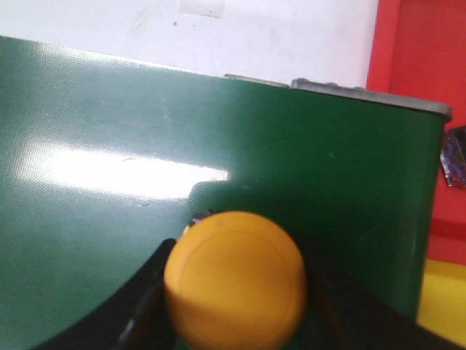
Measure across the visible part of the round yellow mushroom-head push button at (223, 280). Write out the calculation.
Physical size: about 3.5 cm
Edges: (164, 280), (305, 280)
Apparent size = 305 - 164 = 141 px
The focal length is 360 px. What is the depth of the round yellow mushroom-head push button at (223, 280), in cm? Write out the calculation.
Distance from the camera = focal length * physical size / apparent size = 360 * 3.5 / 141 = 8.9 cm
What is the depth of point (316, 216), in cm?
17.0
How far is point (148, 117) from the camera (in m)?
0.18
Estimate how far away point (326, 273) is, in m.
0.09
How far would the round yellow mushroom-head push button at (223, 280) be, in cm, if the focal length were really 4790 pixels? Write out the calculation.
Distance from the camera = focal length * physical size / apparent size = 4790 * 3.5 / 141 = 118.9 cm
